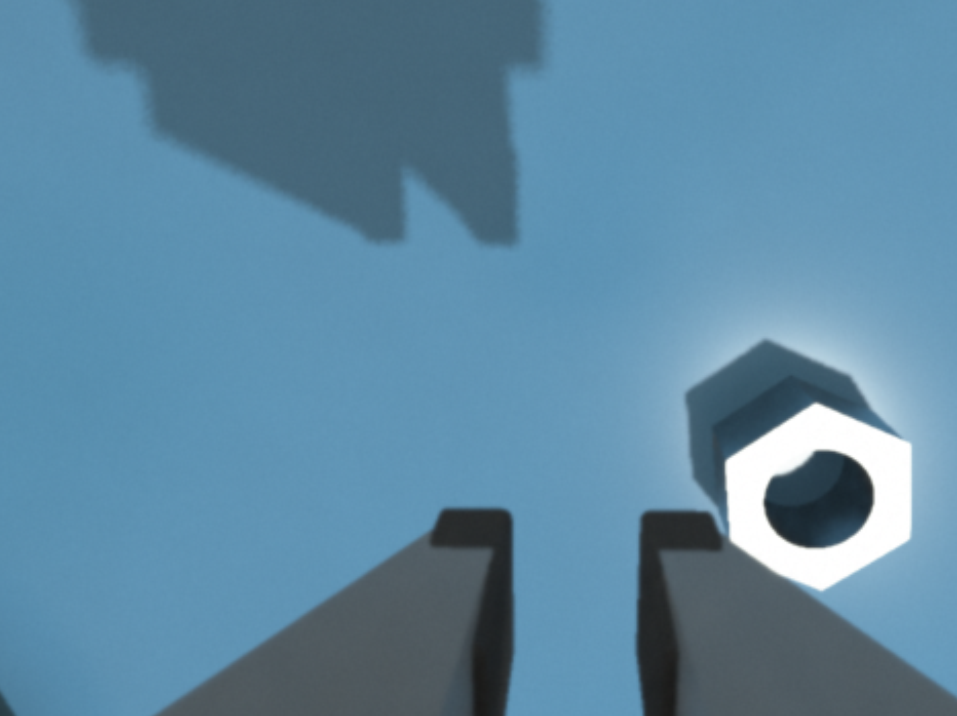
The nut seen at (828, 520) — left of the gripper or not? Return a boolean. false
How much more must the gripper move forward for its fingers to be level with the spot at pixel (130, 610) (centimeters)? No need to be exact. roughly 9 centimeters
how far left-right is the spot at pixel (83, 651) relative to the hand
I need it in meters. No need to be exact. 0.14 meters left
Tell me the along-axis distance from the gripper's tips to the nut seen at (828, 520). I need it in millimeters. roughly 77 millimeters
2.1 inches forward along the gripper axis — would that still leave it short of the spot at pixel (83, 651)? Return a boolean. true
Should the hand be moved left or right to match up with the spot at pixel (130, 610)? left
